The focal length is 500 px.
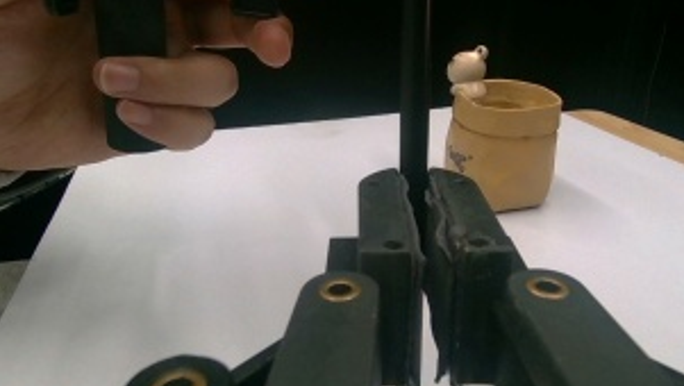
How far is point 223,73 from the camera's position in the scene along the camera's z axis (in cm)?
20.0

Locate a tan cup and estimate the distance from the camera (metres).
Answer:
(503, 144), 0.317 metres

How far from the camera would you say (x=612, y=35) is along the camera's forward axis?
4.124ft

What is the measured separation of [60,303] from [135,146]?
10.9 centimetres

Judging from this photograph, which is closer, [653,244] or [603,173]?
[653,244]

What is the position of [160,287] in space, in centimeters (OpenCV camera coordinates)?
(-9.9, 5.1, 27.8)

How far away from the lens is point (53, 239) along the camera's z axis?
0.325 m

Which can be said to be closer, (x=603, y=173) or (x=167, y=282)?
(x=167, y=282)

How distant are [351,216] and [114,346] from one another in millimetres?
165

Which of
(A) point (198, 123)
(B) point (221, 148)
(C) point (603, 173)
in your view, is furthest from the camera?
(B) point (221, 148)

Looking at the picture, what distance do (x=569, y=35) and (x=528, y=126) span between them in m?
1.093

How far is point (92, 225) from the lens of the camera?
13.37 inches

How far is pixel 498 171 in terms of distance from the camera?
1.070ft

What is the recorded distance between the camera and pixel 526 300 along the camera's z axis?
6.6 centimetres

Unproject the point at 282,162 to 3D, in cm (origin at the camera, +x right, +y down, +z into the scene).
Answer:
(-5.0, -2.7, 43.2)

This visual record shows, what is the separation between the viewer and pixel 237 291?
27.1 centimetres

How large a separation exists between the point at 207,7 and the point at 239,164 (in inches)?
8.83

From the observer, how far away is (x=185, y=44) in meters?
0.224
